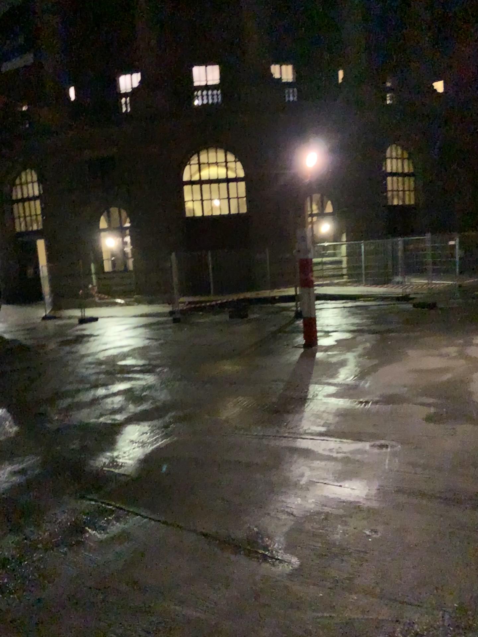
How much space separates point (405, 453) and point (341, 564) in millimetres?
1552

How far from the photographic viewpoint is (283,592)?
2.29 m

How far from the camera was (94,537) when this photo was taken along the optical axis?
9.31 feet

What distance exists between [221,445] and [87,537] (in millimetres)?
1535

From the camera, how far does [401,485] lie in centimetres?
330

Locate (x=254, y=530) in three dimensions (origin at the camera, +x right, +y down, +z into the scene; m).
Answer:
(0.09, 1.17, 2.83)

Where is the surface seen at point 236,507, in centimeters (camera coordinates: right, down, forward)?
(-1, 115, 310)

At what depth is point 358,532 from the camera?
9.00ft

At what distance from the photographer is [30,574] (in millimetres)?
2523

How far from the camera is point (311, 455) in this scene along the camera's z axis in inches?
153

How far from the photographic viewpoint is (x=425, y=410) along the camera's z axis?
474 cm

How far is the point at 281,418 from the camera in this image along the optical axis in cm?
487

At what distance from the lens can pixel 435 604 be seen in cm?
215

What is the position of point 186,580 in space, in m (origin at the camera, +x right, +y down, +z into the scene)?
(-0.23, 1.22, 2.42)
